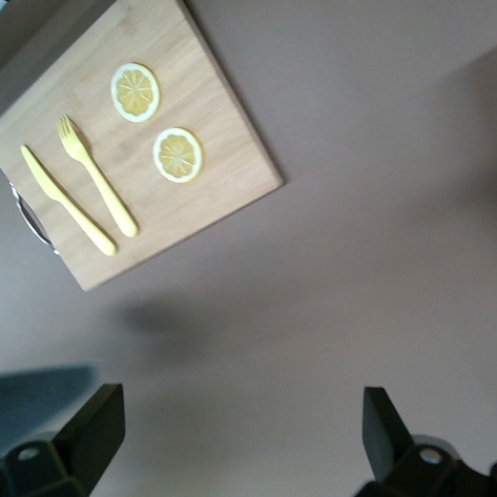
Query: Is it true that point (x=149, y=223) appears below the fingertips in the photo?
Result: no
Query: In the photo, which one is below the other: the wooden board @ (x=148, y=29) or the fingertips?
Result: the fingertips
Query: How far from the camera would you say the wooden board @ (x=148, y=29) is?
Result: around 41.0 cm
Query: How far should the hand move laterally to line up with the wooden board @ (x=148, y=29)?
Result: left 11.4 cm
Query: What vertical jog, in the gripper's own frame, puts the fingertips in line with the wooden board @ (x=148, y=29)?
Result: up 25.0 cm
